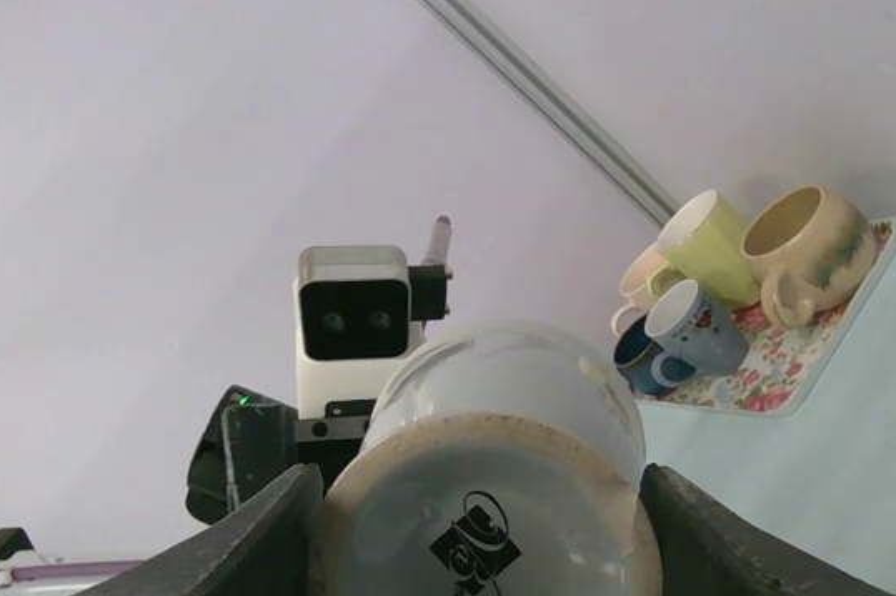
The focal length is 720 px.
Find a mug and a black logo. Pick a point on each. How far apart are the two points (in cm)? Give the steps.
Mug: pixel (810, 242), depth ≈ 59.5 cm
Black logo: pixel (477, 550), depth ≈ 12.5 cm
Gap across the image ≈ 31.2 cm
Depth gap = 59.5 − 12.5 = 47.0 cm
Distance = √(gap across the image² + depth gap²) = √(31.2² + 47.0²) = 56.4 cm
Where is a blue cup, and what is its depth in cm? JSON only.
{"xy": [653, 370], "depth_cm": 72.4}
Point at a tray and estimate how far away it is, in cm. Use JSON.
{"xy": [766, 388], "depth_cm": 64.6}
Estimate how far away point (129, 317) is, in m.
0.772
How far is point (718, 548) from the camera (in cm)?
9.9
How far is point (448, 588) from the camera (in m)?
0.125
